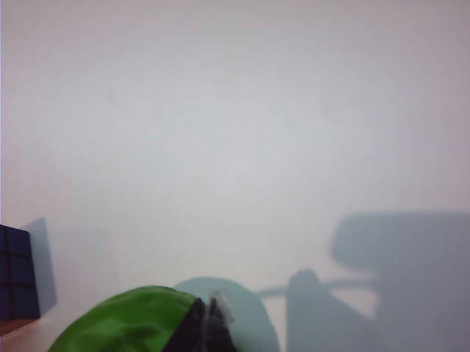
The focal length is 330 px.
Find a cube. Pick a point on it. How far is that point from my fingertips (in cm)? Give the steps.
Where the fingertips would meet: at (208, 304), depth ≈ 9.6 cm
Cube: at (18, 293), depth ≈ 19.0 cm
Ahead = object depth - fingertip depth = 19.0 - 9.6 = 9.4 cm
Right of the fingertips ≈ -11.7 cm
Down from the fingertips ≈ 3.1 cm
Distance = √(ahead² + right² + down²) = √(9.4² + (-11.7)² + 3.1²) = 15.3 cm
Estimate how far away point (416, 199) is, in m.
0.175
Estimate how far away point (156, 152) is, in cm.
22.1
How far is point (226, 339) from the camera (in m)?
0.081
